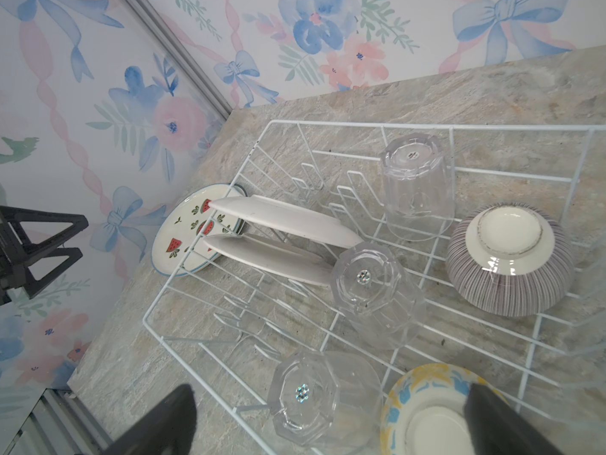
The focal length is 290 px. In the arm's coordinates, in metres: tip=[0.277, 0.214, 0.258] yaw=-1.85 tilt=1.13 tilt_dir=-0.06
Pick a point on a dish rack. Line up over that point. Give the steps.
Dish rack: pixel (570, 360)
Going straight down, the gripper lands at: (419, 429)
Error right in the image ≈ 0.132 m
Error up in the image ≈ 0.049 m
Image right, in the arm's axes = (cos(yaw), sin(yaw)) = (cos(-1.85), sin(-1.85)) = (-0.276, -0.961)
Image up, in the arm's axes = (-sin(yaw), cos(yaw)) = (0.961, -0.276)
Move = error right × image right + error up × image up = 0.132 × (-0.276, -0.961) + 0.049 × (0.961, -0.276) = (0.011, -0.140) m
New position = tip + move = (0.277, 0.214) + (0.011, -0.140) = (0.288, 0.074) m
Length of the move = √(0.011² + (-0.140)²) = 0.140 m
Lined up before moving (within 0.02 m)? 0.140 ≥ 0.02, so no
